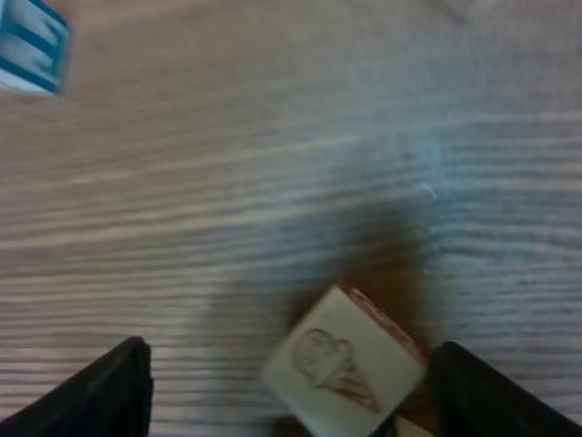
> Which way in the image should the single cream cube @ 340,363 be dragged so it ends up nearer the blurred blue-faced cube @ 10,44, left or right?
Left.
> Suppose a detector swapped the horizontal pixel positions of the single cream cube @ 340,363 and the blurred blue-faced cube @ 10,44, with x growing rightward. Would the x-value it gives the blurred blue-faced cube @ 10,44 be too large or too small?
Too large.
